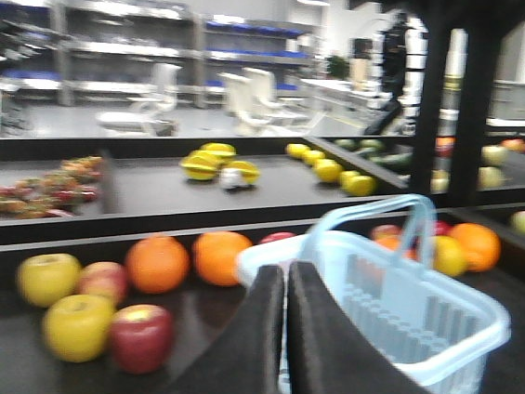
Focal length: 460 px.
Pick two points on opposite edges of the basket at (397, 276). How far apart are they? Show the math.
Physical span ≈ 21.7 cm
Endpoints: (312, 227), (506, 340)
Span in pixels = √((506 - 312)² + (340 - 227)²) = 225 px
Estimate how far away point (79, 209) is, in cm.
108.5
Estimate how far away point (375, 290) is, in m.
0.619
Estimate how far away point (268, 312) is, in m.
0.090
